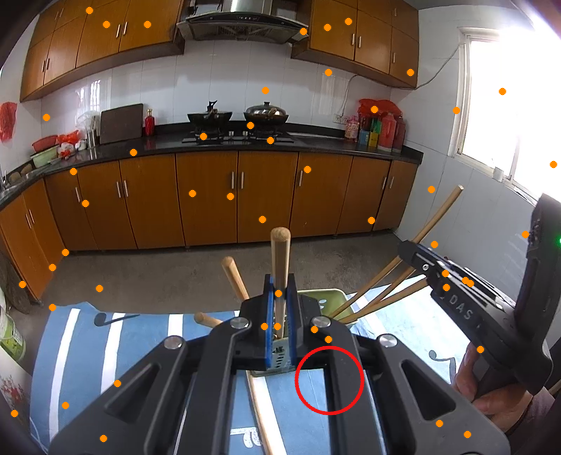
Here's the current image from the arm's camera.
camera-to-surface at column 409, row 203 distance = 179 cm
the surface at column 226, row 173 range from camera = 126 cm
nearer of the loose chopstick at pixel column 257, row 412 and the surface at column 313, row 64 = the loose chopstick at pixel column 257, row 412
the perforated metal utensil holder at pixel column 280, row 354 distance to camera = 24 cm
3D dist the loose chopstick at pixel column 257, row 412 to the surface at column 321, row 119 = 204 cm
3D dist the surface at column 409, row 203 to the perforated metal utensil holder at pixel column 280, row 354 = 202 cm
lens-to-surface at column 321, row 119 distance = 177 cm
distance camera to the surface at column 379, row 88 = 170 cm
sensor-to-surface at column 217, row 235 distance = 148 cm
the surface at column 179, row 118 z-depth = 145 cm
